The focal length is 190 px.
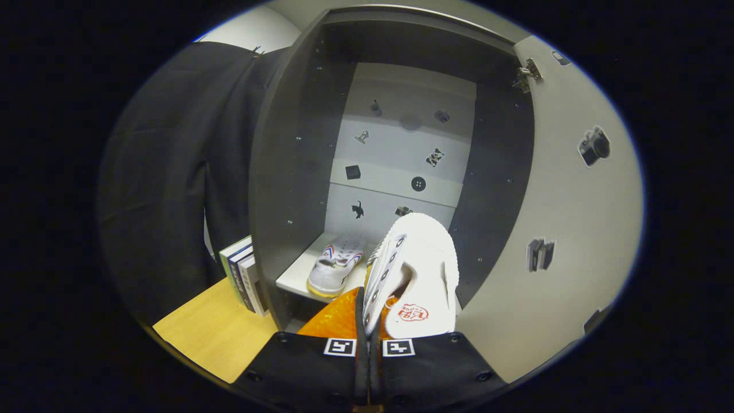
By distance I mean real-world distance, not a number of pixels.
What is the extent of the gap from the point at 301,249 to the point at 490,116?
1.792 feet

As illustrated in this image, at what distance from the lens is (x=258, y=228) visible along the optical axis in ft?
0.733

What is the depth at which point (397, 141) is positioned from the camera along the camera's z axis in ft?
1.503

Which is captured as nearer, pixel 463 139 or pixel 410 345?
pixel 410 345

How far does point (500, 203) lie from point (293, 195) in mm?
351

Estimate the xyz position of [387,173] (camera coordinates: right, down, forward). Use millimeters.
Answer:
(43, -123, 487)

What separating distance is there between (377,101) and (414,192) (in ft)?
1.015

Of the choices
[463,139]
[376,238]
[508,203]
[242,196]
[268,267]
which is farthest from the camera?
[242,196]

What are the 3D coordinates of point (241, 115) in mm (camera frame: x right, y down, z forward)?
(-568, -491, 555)

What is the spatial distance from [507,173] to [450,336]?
28.7cm

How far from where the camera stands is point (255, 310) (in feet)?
1.482

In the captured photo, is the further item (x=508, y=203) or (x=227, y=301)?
(x=227, y=301)

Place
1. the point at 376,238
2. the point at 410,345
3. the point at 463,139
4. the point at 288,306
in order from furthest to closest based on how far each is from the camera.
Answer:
1. the point at 376,238
2. the point at 463,139
3. the point at 288,306
4. the point at 410,345

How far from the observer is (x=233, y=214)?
670 millimetres

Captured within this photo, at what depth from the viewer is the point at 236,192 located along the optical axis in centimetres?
64.3

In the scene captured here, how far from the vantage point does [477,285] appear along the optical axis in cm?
25.8

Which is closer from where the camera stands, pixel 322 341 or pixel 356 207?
pixel 322 341

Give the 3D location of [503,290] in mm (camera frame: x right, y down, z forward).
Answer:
(158, 106, 167)

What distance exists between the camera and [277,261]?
293mm

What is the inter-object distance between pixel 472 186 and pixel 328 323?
16.42 inches

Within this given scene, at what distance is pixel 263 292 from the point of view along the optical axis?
270 millimetres

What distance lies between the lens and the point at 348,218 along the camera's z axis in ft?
1.780

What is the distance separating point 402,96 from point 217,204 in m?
0.893
